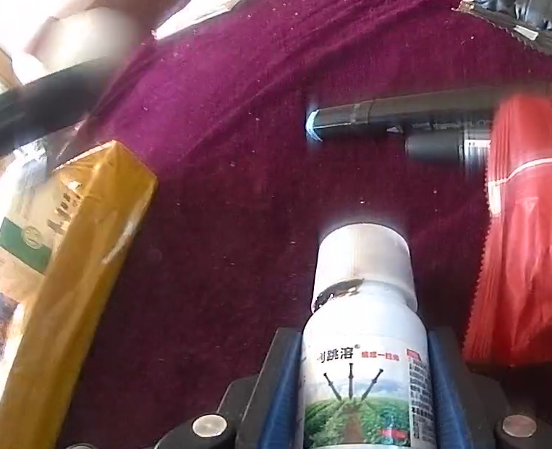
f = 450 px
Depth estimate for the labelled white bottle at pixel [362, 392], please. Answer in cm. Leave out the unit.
8.8
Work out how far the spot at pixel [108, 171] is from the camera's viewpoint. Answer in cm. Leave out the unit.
26.5
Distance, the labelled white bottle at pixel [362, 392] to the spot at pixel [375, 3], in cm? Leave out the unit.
25.4
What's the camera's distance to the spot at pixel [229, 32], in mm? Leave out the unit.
395
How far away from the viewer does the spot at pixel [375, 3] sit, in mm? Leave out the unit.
262
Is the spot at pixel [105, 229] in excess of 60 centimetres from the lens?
no
